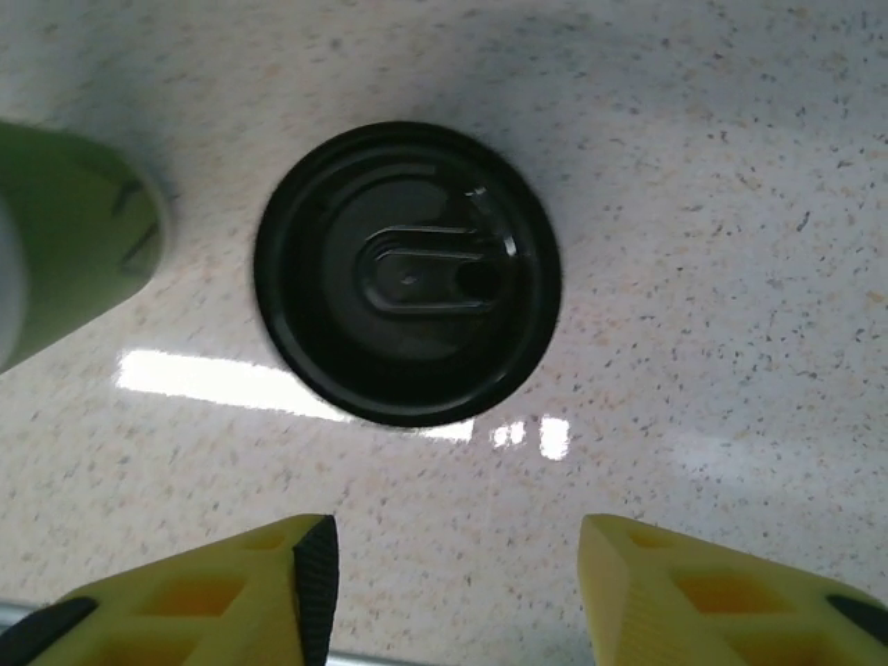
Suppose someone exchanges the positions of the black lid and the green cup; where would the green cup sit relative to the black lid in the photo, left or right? right
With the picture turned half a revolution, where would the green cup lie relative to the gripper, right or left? right
